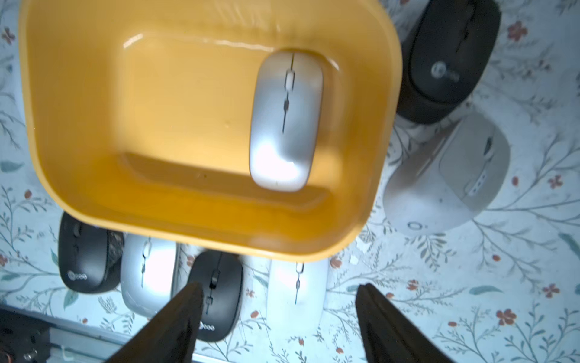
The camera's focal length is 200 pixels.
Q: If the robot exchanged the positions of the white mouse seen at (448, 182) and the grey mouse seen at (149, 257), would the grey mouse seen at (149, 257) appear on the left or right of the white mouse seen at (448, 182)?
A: right
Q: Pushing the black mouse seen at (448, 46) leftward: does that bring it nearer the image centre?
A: yes
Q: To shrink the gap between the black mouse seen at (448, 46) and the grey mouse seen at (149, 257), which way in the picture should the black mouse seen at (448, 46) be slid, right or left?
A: left
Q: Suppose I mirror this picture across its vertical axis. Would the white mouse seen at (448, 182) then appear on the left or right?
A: left
